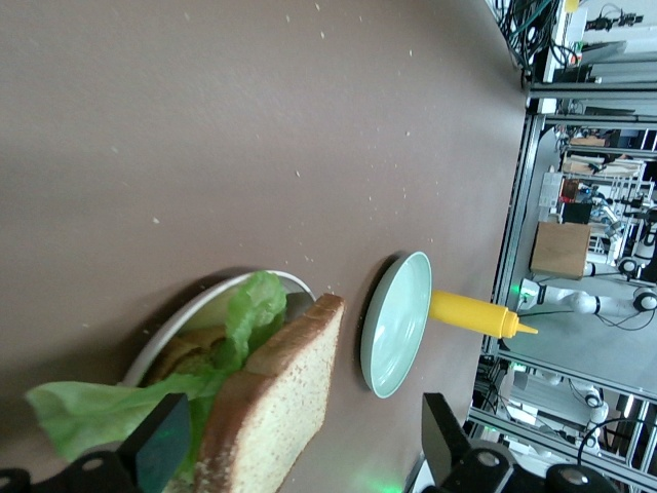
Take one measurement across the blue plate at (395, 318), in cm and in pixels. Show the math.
Physical size ≈ 19.4 cm
Opposite edges: (374, 393), (415, 252)
Size in the image = √((415 - 374)² + (393 - 252)²) = 147 px
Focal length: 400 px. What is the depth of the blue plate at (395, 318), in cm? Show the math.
Distance = focal length · physical size / size in the image = 400 · 19.4 / 147 = 52.8 cm
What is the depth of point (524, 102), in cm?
124.3
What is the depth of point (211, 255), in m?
0.26
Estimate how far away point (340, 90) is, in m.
0.34
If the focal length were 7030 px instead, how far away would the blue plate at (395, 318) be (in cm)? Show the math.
Distance = focal length · physical size / size in the image = 7030 · 19.4 / 147 = 927.8 cm
